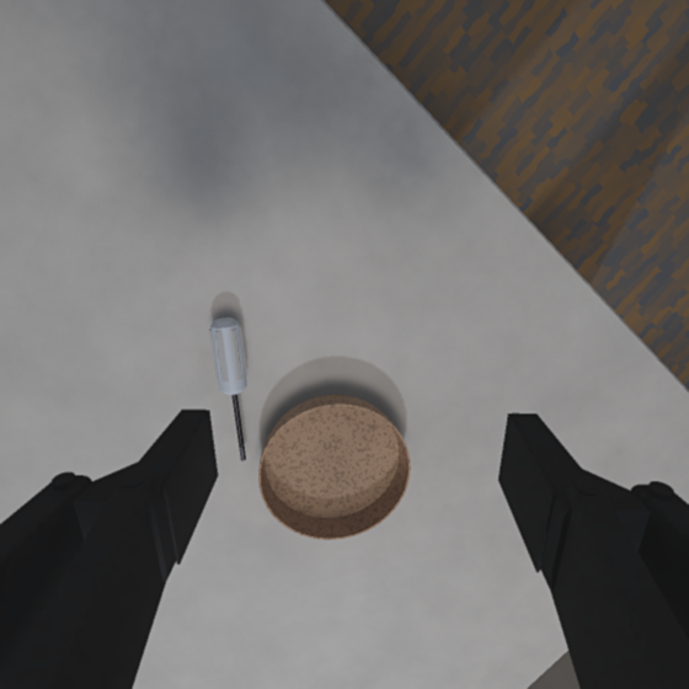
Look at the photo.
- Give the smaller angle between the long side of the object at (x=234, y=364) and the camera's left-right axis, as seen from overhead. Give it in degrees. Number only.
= 86
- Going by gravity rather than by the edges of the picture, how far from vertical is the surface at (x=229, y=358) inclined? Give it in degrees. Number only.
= 82
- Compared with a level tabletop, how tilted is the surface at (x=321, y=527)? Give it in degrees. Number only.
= 83
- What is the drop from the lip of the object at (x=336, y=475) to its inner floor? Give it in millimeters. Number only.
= 19
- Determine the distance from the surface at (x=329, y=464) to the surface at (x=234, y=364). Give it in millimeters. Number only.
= 100
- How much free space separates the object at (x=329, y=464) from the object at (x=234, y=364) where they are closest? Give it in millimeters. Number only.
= 10
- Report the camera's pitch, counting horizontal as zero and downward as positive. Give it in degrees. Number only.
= 72
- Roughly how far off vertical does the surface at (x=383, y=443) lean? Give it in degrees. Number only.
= 90
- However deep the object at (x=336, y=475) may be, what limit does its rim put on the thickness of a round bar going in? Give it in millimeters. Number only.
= 98
